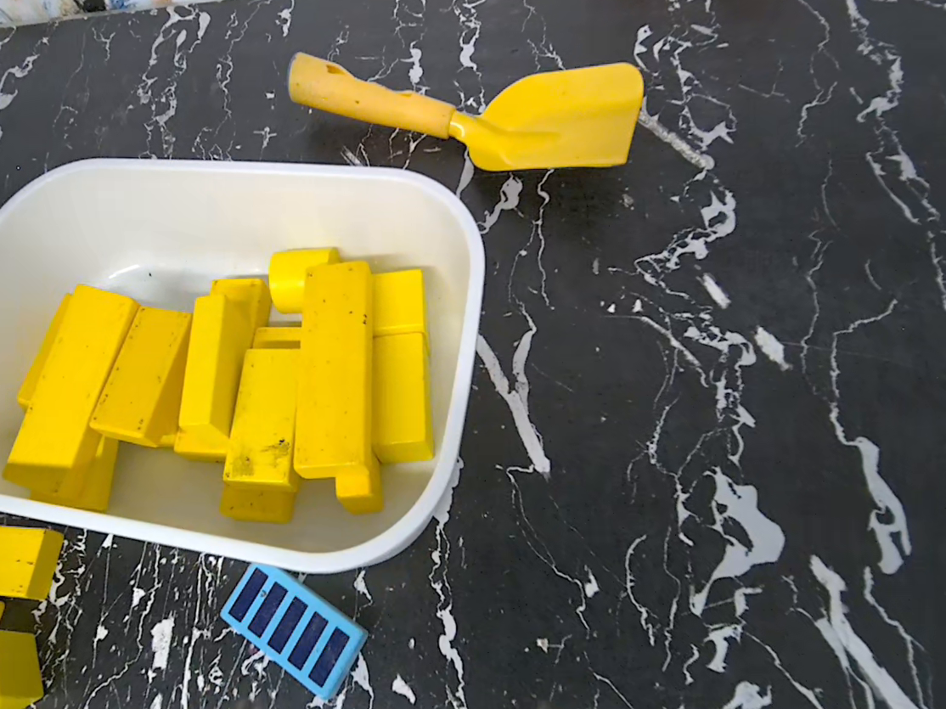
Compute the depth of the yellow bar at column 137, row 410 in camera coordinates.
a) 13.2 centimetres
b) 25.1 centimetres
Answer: b
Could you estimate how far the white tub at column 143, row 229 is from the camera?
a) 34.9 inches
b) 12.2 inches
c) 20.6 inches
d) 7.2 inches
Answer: b
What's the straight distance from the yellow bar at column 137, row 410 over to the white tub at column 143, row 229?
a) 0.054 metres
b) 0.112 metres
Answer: b
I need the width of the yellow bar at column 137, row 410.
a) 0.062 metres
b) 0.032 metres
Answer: b
